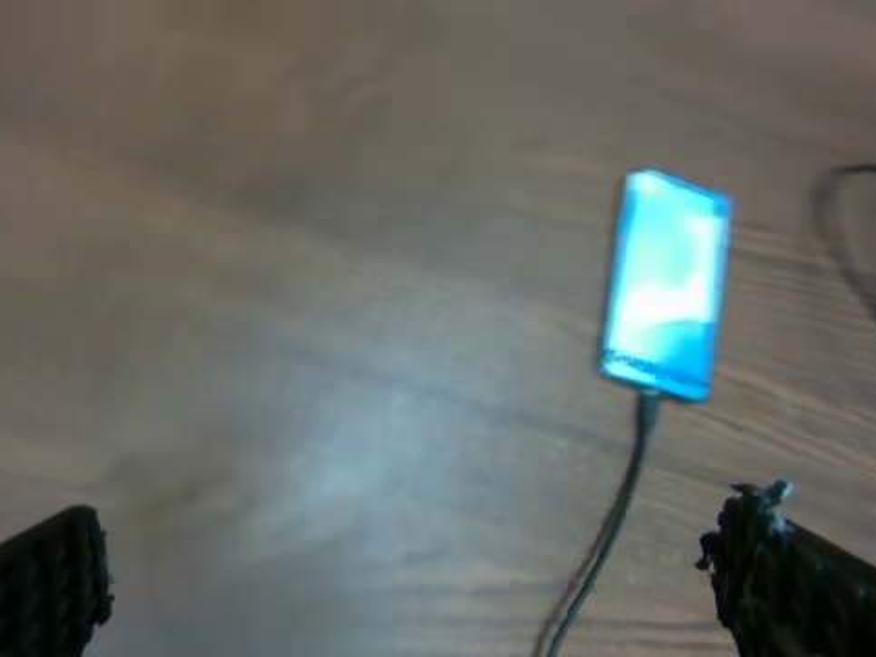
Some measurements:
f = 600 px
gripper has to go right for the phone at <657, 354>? yes
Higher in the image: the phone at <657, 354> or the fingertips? the phone at <657, 354>
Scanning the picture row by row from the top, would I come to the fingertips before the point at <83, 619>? yes
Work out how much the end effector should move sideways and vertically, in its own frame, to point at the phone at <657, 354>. right by 17.3 cm / down by 11.3 cm
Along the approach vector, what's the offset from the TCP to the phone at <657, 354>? 27.1 cm
